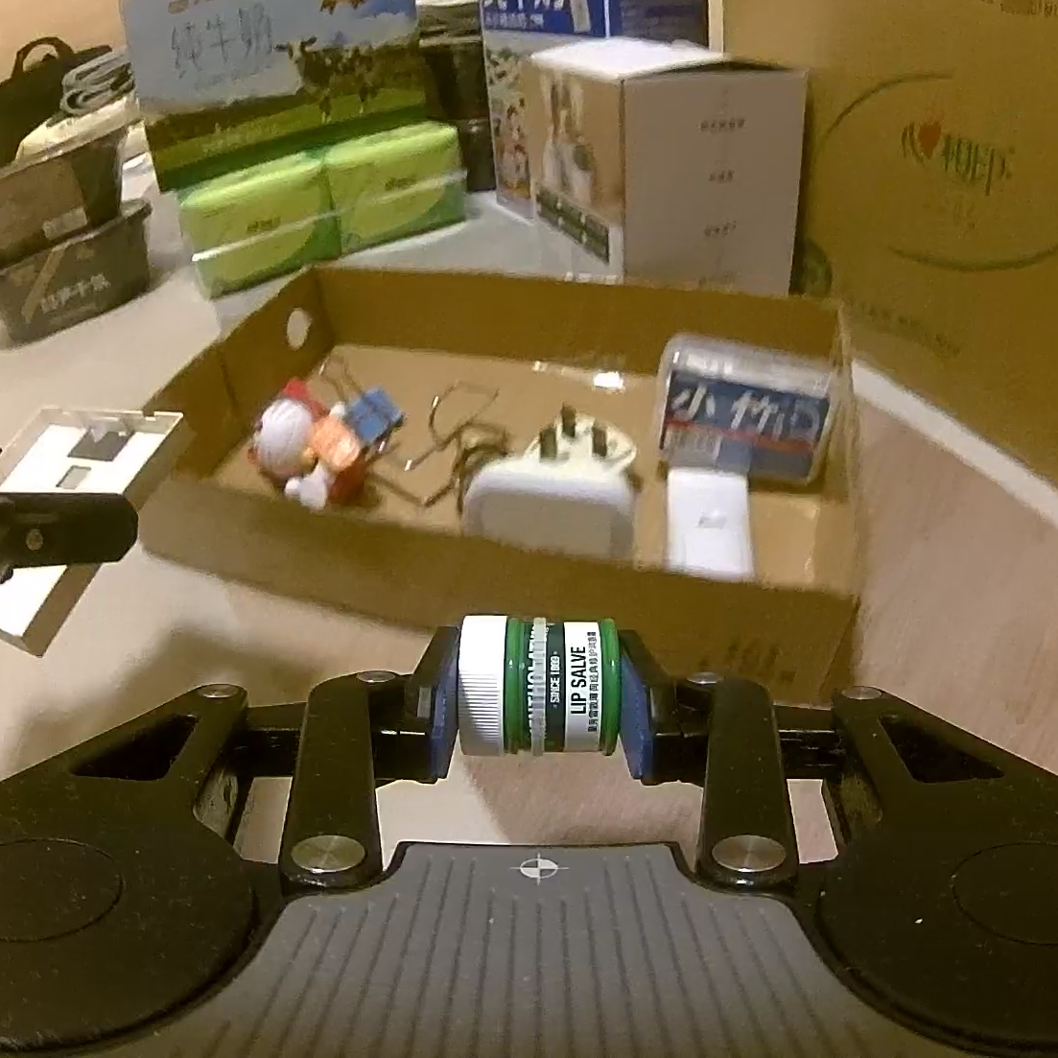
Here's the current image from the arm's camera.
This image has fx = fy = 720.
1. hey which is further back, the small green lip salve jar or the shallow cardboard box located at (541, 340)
the shallow cardboard box
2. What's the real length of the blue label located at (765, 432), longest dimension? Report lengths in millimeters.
73mm
